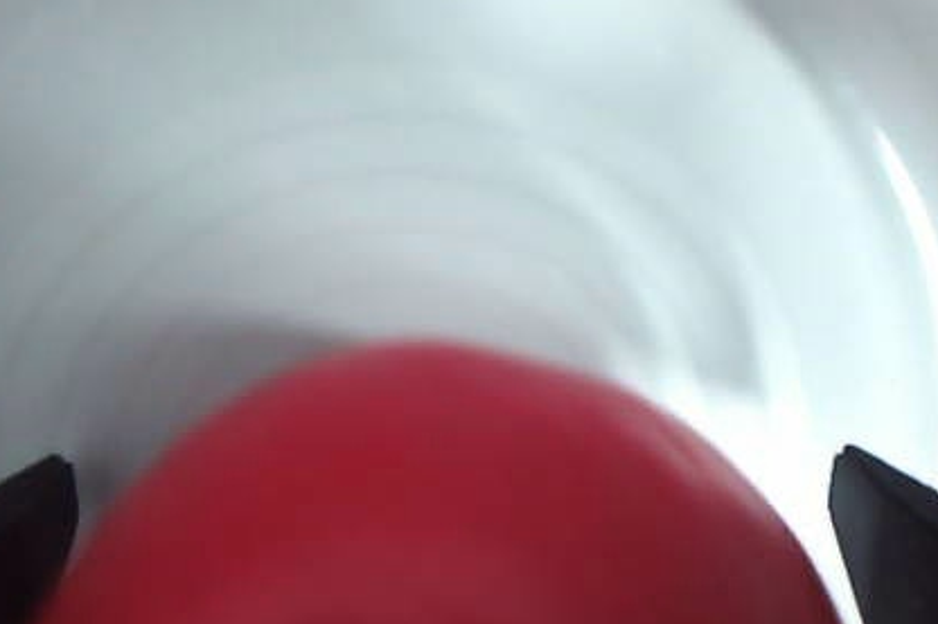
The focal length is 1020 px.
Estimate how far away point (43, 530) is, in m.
0.11
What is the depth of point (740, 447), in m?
0.14
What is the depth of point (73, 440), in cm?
12.7
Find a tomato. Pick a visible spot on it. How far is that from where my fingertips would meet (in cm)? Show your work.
Where the fingertips would meet: pixel (465, 481), depth ≈ 12.3 cm
Tomato: pixel (440, 598), depth ≈ 9.2 cm
Ahead = object depth − fingertip depth = 9.2 − 12.3 = -3.1 cm
Right of the fingertips ≈ -0.2 cm
Down from the fingertips ≈ 0.3 cm
Straight-line distance = √(ahead² + right² + down²) = √((-3.1)² + (-0.2)² + 0.3²) = 3.1 cm
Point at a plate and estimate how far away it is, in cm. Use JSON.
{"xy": [397, 30], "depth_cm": 11.9}
